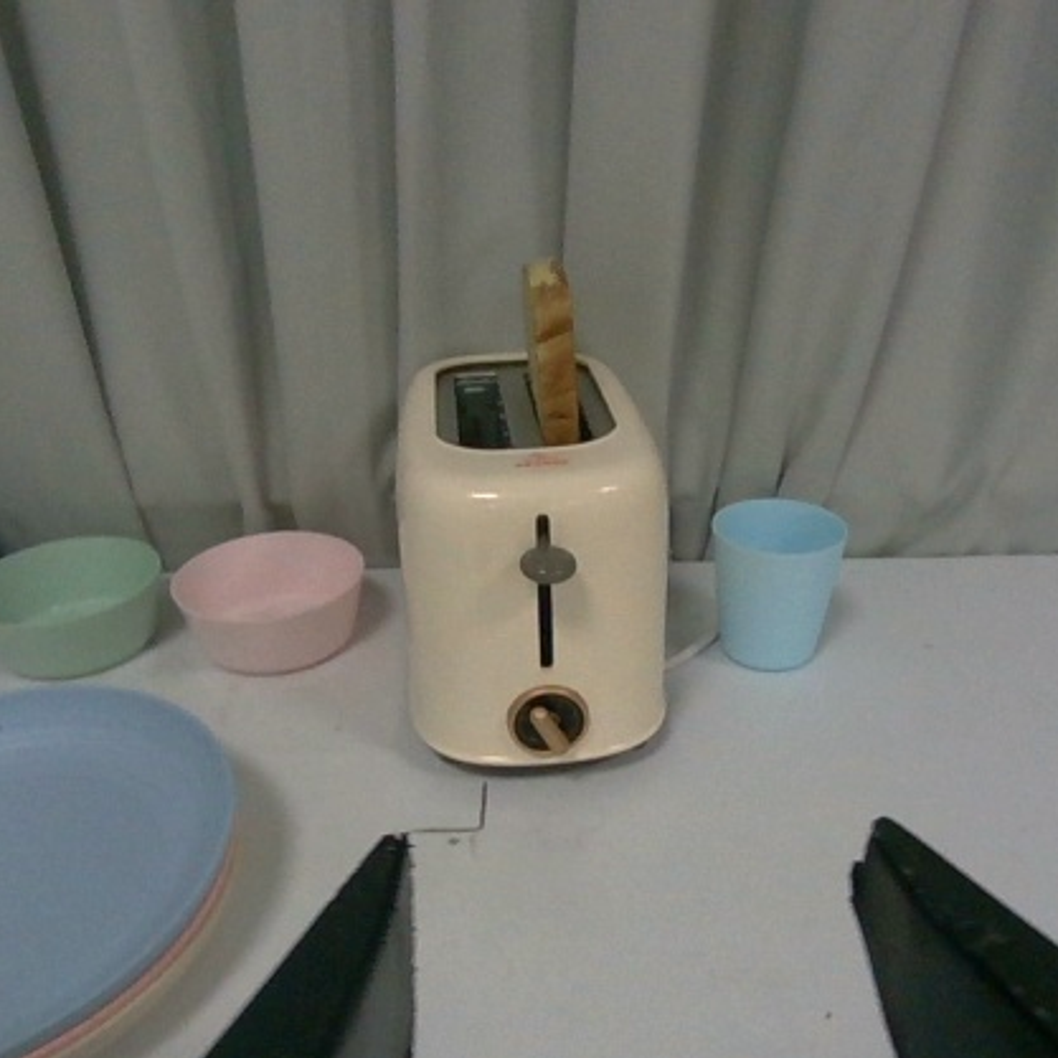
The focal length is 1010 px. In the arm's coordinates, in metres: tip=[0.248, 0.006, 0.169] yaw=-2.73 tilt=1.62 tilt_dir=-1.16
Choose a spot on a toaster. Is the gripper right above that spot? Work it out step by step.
Toaster: at (534, 544)
Where the gripper would land: below the picture
Offset right in the picture ≈ 0.000 m
Offset up in the picture ≈ 0.335 m
Picture right, in the arm's axes = (cos(yaw), sin(yaw)) = (cos(-2.73), sin(-2.73)) = (-0.916, -0.400)
Picture up, in the arm's axes = (-sin(yaw), cos(yaw)) = (0.400, -0.916)
Move = offset right * picture right + offset up * picture up = 0.000 * (-0.916, -0.400) + 0.335 * (0.400, -0.916) = (0.134, -0.307) m
Target = tip + move = (0.248, 0.006) + (0.134, -0.307) = (0.382, -0.301) m
Distance to move = sqrt(0.134^2 + (-0.307)^2) = 0.335 m
Lined up (within 0.02 m)? 0.335 >= 0.02, so no
